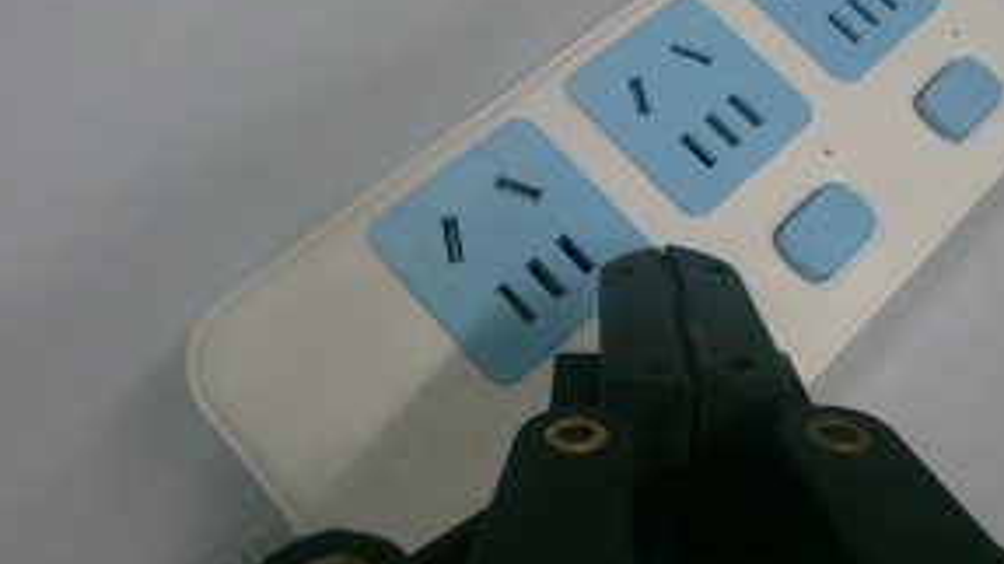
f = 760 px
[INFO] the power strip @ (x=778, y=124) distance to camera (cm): 14
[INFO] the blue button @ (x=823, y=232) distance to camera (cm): 13
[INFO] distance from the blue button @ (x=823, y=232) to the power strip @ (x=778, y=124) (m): 0.02
